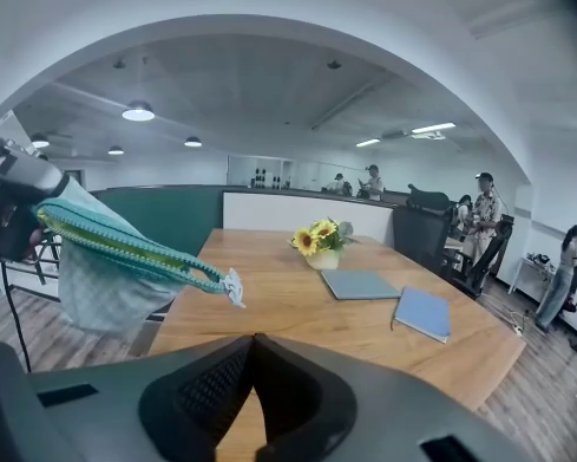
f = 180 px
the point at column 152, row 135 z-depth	367.2 centimetres
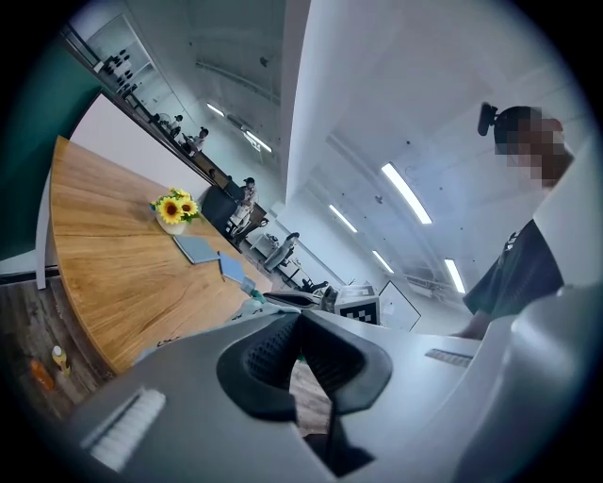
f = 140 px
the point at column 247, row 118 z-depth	361.0 centimetres
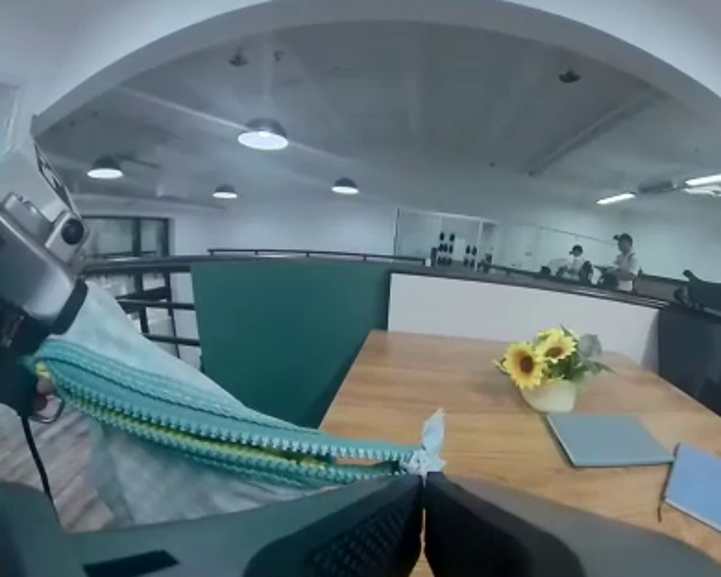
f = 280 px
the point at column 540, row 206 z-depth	484.3 centimetres
